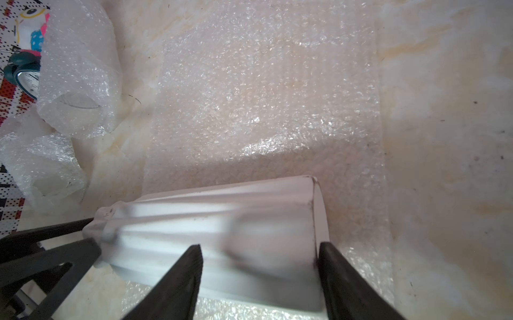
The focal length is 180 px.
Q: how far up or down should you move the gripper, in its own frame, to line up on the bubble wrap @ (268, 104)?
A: The TCP, moving up or down in the tool frame to center on the bubble wrap @ (268, 104), needs to go 1.8 inches up.
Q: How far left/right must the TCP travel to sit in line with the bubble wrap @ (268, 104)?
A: With respect to the gripper tips, the lateral displacement of the bubble wrap @ (268, 104) is 0.4 inches to the right.
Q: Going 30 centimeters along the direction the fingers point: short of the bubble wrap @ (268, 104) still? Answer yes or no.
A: No.
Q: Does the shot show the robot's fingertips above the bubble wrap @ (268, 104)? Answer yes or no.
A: No.
